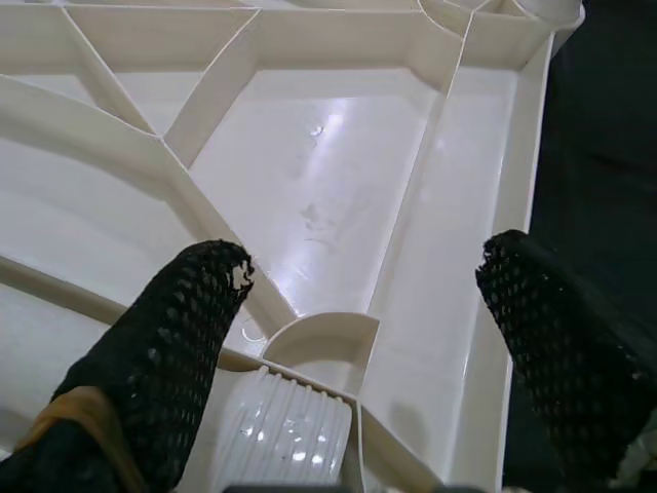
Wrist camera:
**Question:** Measure the spot at pixel 322,61 to the spot at pixel 319,477, straight line.
A. 21.7cm B. 40.0cm C. 136.0cm D. 73.7cm
**Answer:** A

**Question:** Measure the spot at pixel 269,382 to the spot at pixel 608,427, straight line.
A. 8.4cm B. 16.3cm
**Answer:** A

**Question:** Measure the spot at pixel 433,403 to the spot at pixel 322,219, straight line.
A. 17.3cm B. 9.0cm
**Answer:** B

**Question:** Which has more distance from the camera: the spot at pixel 322,219 or the spot at pixel 319,477?
A. the spot at pixel 322,219 B. the spot at pixel 319,477
**Answer:** A

**Question:** Is the spot at pixel 608,427 nearer to the point the photo was taken from than the spot at pixel 322,61?
A. Yes B. No
**Answer:** A

**Question:** The spot at pixel 433,403 is further than the spot at pixel 51,287 by how much?
A. 2.6cm B. 5.6cm
**Answer:** A

**Question:** Determine whether the spot at pixel 269,382 is positioned at a distance of less than 4.8cm from the camera.
A. No B. Yes
**Answer:** A

